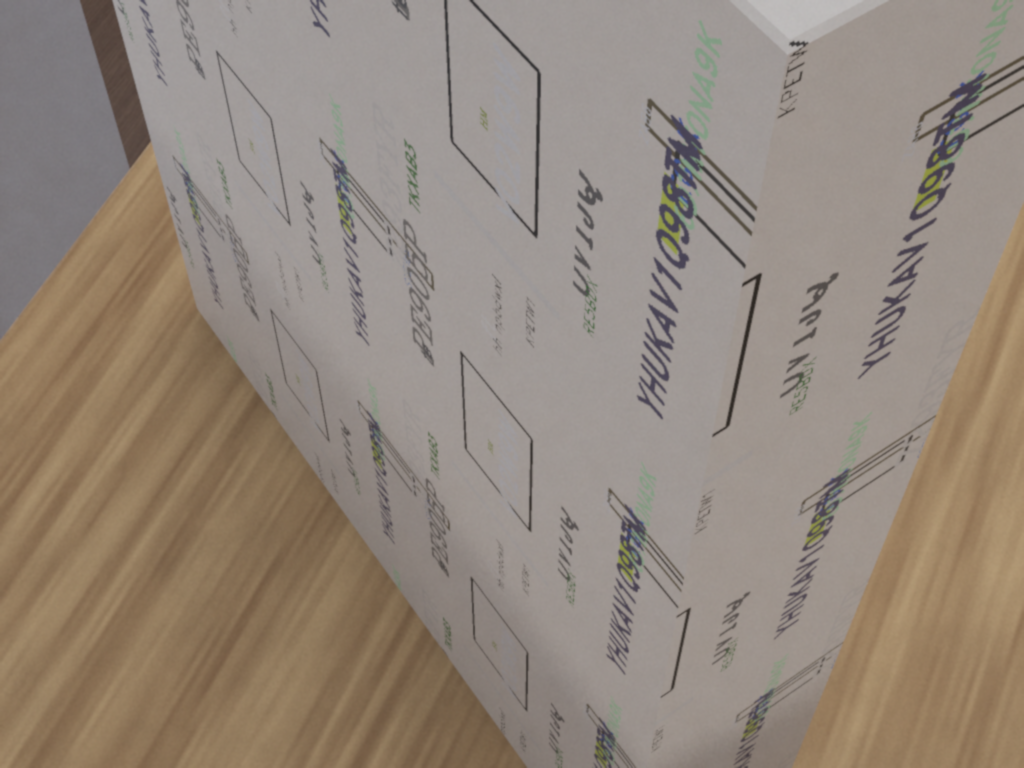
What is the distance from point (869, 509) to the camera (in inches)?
10.81

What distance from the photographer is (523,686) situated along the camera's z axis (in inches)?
14.27

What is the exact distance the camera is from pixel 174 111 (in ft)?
1.24

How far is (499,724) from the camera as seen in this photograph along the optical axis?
1.323ft

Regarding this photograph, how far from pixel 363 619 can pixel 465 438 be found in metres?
0.13

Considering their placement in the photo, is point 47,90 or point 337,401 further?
point 47,90

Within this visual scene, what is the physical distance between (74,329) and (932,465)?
9.64 inches

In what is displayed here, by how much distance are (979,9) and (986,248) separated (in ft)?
0.19

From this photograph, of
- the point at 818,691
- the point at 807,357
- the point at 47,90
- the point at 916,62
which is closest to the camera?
the point at 916,62

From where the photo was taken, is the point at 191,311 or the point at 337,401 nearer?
the point at 337,401

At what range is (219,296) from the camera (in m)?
0.44

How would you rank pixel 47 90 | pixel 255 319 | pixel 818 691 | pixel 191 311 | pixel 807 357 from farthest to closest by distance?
pixel 47 90
pixel 191 311
pixel 255 319
pixel 818 691
pixel 807 357

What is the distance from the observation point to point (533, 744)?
0.38 metres

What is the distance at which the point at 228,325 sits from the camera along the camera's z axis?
17.62 inches

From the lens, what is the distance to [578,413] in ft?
0.81

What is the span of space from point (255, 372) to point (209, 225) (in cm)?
5.6

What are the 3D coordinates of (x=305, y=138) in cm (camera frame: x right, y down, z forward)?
(-3.8, -4.5, 29.8)

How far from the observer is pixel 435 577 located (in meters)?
0.38

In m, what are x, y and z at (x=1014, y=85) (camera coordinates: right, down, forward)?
(0.057, -0.034, 0.187)

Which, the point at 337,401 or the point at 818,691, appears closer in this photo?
the point at 818,691

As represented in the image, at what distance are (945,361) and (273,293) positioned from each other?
184 millimetres

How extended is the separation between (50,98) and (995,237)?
84.1 cm

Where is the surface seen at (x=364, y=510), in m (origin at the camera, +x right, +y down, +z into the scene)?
(-0.037, 0.032, 0.415)
